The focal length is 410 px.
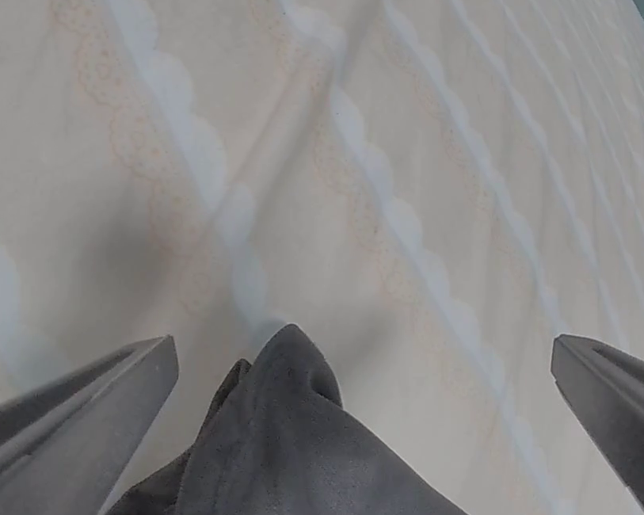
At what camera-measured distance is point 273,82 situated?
0.16 m

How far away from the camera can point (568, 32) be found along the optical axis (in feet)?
1.16

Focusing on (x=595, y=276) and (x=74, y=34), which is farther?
(x=595, y=276)

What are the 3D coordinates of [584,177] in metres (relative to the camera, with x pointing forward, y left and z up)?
(0.301, -0.220, 0.058)

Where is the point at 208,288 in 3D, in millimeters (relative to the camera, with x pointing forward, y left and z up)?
(134, 36, -11)

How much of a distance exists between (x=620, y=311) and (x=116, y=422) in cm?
37.1

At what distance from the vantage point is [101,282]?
0.12 meters

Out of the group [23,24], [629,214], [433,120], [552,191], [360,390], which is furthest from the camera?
[629,214]

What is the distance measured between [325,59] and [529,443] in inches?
9.22

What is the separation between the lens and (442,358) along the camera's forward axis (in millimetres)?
189

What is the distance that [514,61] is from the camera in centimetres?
26.6

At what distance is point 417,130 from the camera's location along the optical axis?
0.20 meters

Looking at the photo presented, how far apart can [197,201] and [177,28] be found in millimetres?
68

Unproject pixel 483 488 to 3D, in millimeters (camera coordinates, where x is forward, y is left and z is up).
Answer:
(195, -77, -121)

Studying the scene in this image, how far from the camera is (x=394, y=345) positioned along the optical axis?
0.575ft

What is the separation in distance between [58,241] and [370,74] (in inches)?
5.93

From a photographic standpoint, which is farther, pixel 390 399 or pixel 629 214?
pixel 629 214

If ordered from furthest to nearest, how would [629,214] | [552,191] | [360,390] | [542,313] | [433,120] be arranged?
[629,214]
[552,191]
[542,313]
[433,120]
[360,390]

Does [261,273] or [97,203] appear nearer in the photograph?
[97,203]

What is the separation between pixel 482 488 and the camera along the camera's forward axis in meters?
0.19

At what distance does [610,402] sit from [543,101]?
0.28 m

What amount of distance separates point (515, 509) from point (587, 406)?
17.4cm

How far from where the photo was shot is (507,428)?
0.21m
